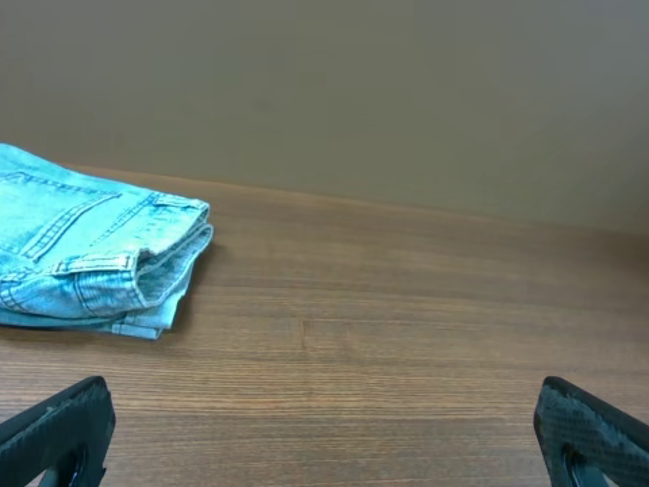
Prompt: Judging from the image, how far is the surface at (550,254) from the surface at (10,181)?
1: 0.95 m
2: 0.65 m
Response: 2

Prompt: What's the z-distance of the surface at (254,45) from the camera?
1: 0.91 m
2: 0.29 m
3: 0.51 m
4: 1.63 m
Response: 3

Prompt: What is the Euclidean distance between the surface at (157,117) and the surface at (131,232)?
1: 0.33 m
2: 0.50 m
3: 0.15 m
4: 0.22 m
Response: 4

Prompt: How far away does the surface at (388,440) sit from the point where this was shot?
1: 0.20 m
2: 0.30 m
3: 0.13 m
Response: 2

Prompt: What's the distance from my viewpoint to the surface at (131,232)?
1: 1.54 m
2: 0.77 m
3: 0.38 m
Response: 3

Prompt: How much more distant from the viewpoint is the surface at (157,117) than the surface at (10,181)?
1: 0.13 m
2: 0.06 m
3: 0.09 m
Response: 1

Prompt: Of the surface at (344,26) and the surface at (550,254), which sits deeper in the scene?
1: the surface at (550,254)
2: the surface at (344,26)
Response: 1

